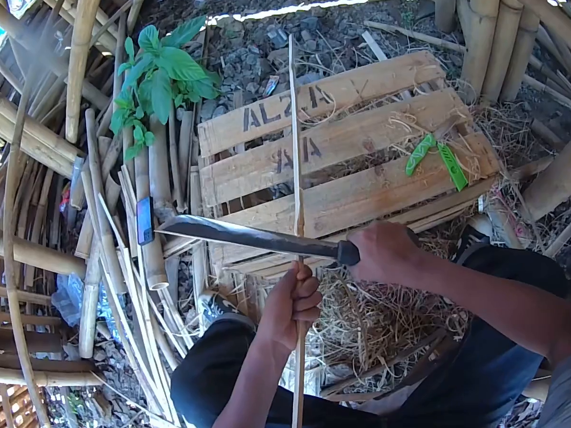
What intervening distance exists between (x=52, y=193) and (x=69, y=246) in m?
0.338

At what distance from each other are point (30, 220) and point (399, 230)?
1.718 m

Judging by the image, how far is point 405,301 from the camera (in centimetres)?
76.3

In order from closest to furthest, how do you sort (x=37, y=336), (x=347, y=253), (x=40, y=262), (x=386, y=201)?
(x=347, y=253) → (x=386, y=201) → (x=40, y=262) → (x=37, y=336)

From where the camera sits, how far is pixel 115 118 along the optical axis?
1.082m

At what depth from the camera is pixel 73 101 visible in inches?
32.66

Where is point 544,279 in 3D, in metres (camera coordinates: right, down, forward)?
(0.373, 0.102, 0.290)

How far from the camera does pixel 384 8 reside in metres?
1.136

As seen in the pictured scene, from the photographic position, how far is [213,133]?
2.104 ft

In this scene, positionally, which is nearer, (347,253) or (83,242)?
(347,253)

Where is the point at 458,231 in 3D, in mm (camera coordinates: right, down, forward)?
(517, 59, 769)

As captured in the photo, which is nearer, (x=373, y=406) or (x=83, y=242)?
(x=373, y=406)

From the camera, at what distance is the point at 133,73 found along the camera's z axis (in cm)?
104.2

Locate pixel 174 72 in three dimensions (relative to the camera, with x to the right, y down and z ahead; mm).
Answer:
(-409, -516, 937)

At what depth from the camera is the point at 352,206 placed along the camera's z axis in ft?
1.711

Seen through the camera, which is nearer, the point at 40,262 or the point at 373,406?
the point at 373,406

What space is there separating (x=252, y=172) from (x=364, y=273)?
307 millimetres

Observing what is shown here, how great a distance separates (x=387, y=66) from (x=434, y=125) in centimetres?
17.9

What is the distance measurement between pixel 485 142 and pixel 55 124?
1807mm

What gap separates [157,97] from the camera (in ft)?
3.273

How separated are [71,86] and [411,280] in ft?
3.703

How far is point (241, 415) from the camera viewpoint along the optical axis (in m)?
0.331

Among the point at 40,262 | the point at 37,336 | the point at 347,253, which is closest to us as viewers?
the point at 347,253
